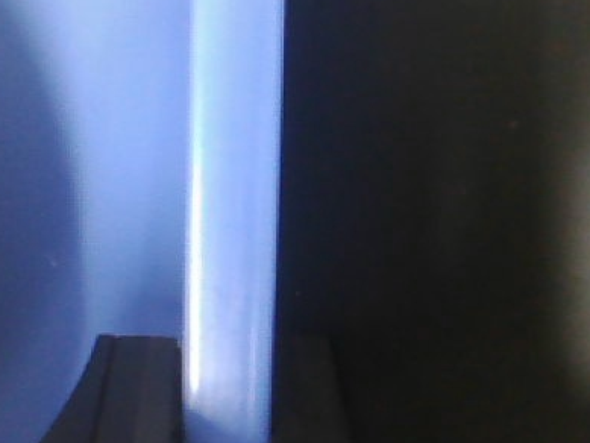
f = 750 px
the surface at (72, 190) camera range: 5.3 in
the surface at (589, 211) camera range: 4.6 in
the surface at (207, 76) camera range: 3.6 in
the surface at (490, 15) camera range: 4.6 in
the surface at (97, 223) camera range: 5.3 in
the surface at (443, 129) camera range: 4.8 in
